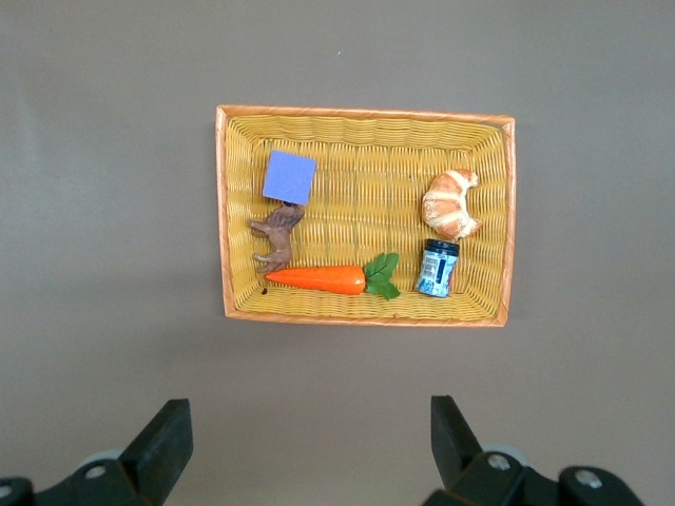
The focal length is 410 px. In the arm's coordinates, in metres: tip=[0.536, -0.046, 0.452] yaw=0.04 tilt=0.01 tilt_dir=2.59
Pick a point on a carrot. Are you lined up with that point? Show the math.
Carrot: pixel (348, 279)
Spot straight below the gripper: (332, 261)
Error right in the image ≈ 0.023 m
Error up in the image ≈ -0.023 m
Image right, in the arm's axes = (cos(yaw), sin(yaw)) = (cos(0.04), sin(0.04)) = (0.999, 0.040)
Image up, in the arm's axes = (-sin(yaw), cos(yaw)) = (-0.040, 0.999)
Move = error right · image right + error up · image up = 0.023 · (0.999, 0.040) + (-0.023) · (-0.040, 0.999) = (0.024, -0.022) m
Goal = tip + move = (0.536, -0.046) + (0.024, -0.022) = (0.560, -0.068) m
Distance to move = √(0.024² + (-0.022)²) = 0.033 m
Lined up (within 0.02 m)? 0.033 ≥ 0.02, so no
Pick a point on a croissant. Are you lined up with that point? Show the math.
Croissant: pixel (444, 202)
Spot straight below the gripper: (332, 261)
Error right in the image ≈ 0.156 m
Error up in the image ≈ 0.085 m
Image right, in the arm's axes = (cos(yaw), sin(yaw)) = (cos(0.04), sin(0.04)) = (0.999, 0.040)
Image up, in the arm's axes = (-sin(yaw), cos(yaw)) = (-0.040, 0.999)
Move = error right · image right + error up · image up = 0.156 · (0.999, 0.040) + 0.085 · (-0.040, 0.999) = (0.152, 0.091) m
Goal = tip + move = (0.536, -0.046) + (0.152, 0.091) = (0.688, 0.045) m
Distance to move = √(0.152² + 0.091²) = 0.177 m
Lined up (within 0.02 m)? 0.177 ≥ 0.02, so no
